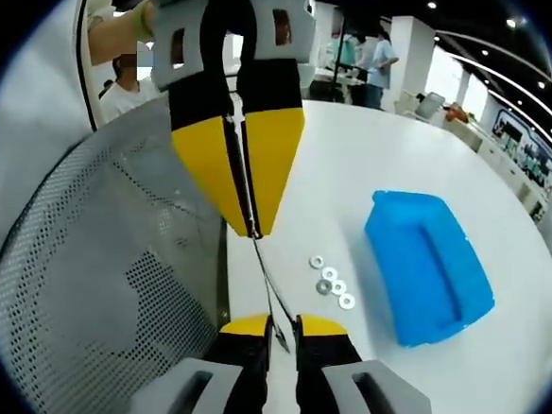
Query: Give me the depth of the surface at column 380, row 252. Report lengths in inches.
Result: About 7.3 in.
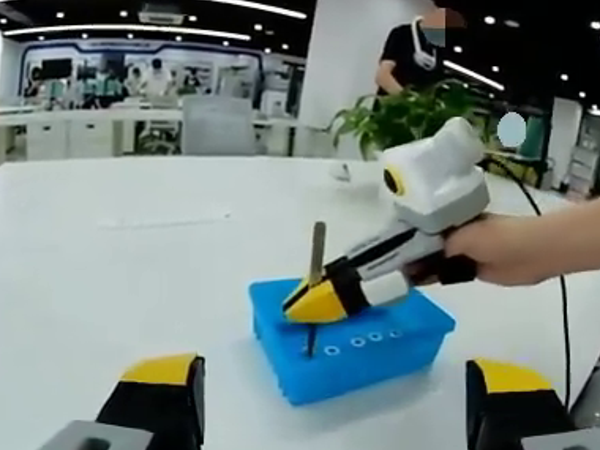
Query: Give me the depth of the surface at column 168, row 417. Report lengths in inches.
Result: About 2.8 in.
